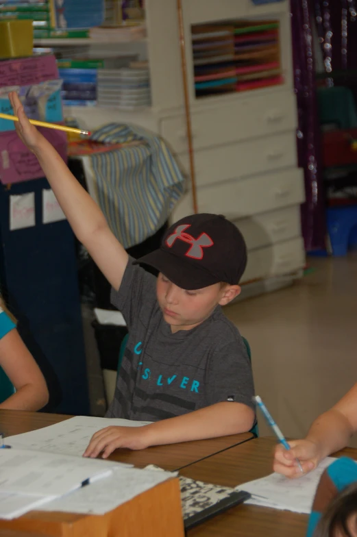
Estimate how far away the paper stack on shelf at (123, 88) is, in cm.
534.2
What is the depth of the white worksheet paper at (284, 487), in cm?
259.8
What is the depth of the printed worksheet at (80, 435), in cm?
281.3
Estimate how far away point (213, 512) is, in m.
2.546
